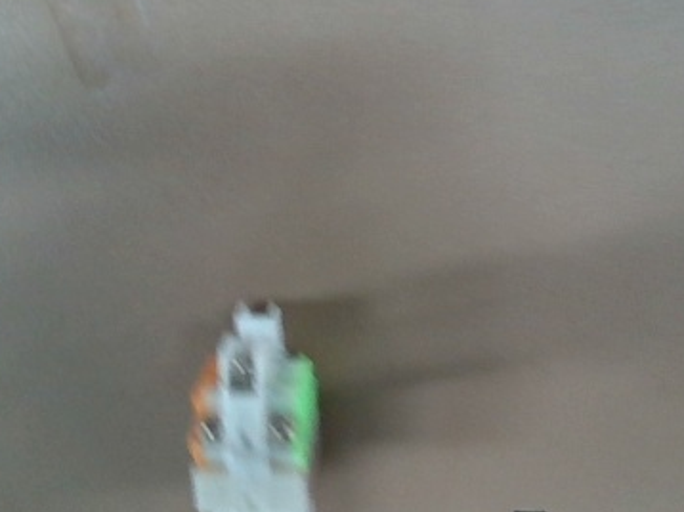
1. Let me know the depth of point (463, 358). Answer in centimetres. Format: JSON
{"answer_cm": 22.5}
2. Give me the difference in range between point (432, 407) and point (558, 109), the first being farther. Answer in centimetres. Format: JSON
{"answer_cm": 3.3}
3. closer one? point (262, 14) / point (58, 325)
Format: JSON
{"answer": "point (262, 14)"}
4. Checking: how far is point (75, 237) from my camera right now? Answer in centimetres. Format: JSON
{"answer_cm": 21.8}
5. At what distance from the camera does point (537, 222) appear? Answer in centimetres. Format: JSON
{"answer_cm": 21.0}
